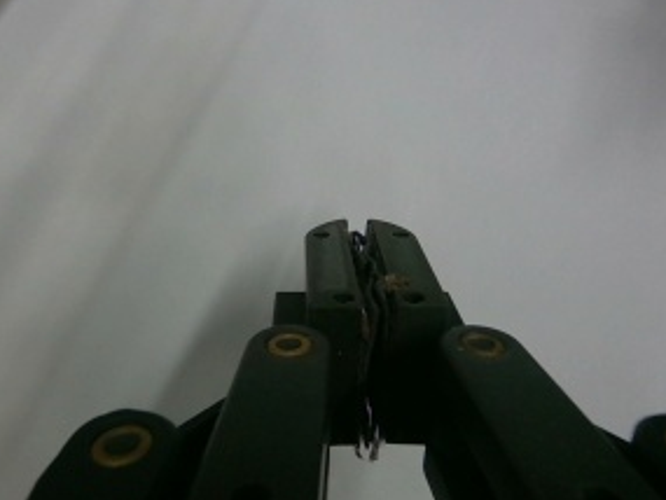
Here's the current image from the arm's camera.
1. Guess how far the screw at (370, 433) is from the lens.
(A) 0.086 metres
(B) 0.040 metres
(A)
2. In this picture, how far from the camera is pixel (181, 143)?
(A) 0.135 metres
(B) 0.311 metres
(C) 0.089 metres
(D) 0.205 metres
(A)
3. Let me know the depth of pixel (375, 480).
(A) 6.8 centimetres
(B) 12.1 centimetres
(B)
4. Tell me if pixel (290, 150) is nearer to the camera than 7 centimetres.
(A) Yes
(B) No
(B)
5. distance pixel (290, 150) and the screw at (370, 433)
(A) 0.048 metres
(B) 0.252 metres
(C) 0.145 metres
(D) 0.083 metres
(D)
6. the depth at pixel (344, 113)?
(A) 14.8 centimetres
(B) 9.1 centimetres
(A)
